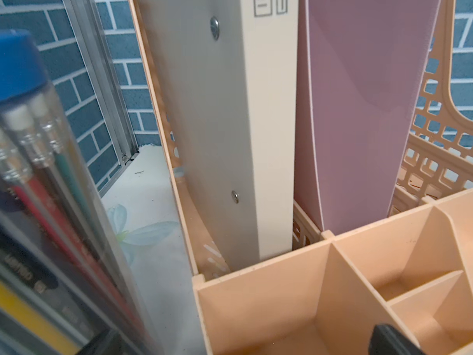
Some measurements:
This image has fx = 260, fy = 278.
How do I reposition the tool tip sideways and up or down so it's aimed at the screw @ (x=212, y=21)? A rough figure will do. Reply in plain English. You'd go 2 cm left and 9 cm up.
